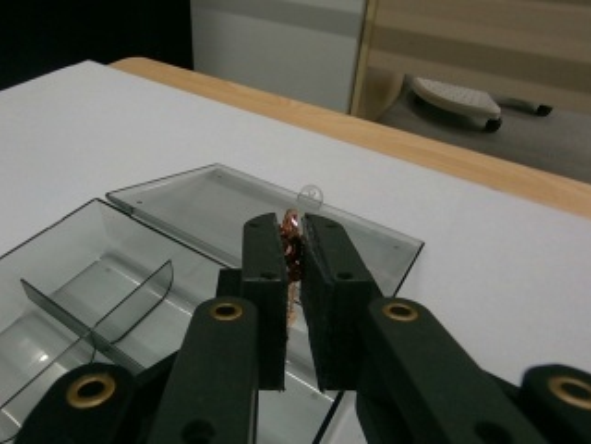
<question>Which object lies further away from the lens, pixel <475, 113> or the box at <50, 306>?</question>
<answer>pixel <475, 113></answer>
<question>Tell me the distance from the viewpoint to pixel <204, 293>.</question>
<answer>23.3 cm</answer>
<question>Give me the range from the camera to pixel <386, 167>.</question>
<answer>36.2 cm</answer>
